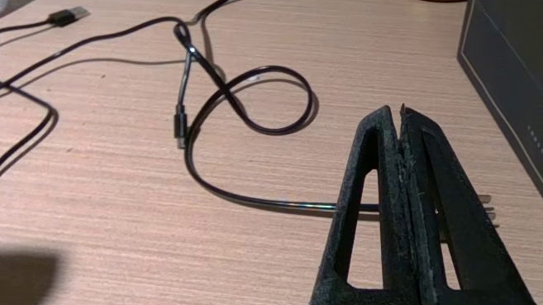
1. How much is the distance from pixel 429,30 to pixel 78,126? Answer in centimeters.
My estimate is 29.1 centimeters.
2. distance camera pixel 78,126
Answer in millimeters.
Somewhere near 397 millimeters.
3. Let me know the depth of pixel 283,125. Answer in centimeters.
38.0 centimeters or so.
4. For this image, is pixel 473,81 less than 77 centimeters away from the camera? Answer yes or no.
Yes.
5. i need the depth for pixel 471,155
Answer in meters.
0.345 meters from the camera.
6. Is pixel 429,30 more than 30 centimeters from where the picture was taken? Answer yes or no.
Yes.
